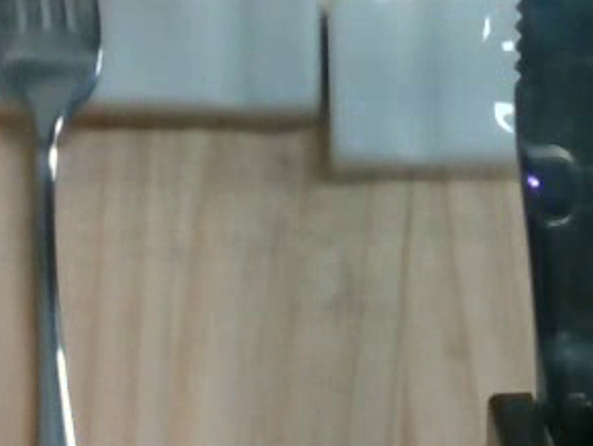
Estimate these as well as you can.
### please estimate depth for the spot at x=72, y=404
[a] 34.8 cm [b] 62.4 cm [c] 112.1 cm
[a]

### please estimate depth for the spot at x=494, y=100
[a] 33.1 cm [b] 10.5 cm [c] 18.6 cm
[a]

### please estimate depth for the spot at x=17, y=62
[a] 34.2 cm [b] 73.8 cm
[a]

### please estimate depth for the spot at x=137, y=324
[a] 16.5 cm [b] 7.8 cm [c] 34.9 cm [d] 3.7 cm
[c]

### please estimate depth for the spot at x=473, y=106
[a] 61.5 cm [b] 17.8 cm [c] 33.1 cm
[c]

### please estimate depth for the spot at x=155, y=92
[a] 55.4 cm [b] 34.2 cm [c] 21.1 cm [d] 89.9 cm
[b]

